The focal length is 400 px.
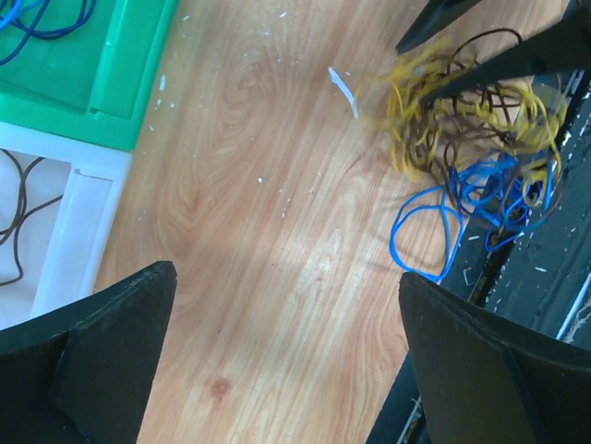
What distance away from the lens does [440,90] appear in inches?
8.48

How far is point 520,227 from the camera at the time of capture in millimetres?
276

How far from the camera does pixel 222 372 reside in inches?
10.49

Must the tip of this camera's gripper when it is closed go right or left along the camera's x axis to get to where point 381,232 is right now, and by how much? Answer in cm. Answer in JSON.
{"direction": "right", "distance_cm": 6.0}

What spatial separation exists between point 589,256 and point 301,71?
0.782ft

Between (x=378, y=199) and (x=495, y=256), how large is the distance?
99 millimetres

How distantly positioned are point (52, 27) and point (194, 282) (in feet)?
0.539

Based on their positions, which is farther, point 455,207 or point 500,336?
point 455,207

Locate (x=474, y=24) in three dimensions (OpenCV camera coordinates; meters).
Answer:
(0.109, -0.120, 0.244)

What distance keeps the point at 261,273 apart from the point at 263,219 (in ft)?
0.115

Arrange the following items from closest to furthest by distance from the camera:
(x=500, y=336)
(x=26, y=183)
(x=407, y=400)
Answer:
(x=500, y=336) < (x=26, y=183) < (x=407, y=400)

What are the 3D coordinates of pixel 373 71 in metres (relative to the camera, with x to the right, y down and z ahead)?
(0.047, -0.091, 0.242)

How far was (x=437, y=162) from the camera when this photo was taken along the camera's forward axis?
0.256 metres

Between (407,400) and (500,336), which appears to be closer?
(500,336)

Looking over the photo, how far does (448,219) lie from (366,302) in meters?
0.077

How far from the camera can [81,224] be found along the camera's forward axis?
19.9cm

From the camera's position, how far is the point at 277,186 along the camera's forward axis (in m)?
0.248

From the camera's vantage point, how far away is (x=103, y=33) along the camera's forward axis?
0.710 ft

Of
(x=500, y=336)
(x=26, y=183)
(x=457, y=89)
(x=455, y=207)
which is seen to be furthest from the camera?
(x=455, y=207)

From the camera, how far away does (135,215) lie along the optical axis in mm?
240

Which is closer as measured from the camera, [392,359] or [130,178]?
[130,178]

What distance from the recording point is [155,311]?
128 mm

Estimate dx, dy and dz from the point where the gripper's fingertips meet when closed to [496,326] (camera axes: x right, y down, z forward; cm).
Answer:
(5.1, 0.5, -5.5)

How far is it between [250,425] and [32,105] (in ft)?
0.775

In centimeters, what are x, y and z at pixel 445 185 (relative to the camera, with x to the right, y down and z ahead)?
(9.7, -2.4, 26.1)

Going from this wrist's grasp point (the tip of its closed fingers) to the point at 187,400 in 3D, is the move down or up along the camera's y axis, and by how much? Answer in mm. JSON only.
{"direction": "down", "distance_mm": 101}

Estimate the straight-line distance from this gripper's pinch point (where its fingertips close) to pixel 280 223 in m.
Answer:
0.105
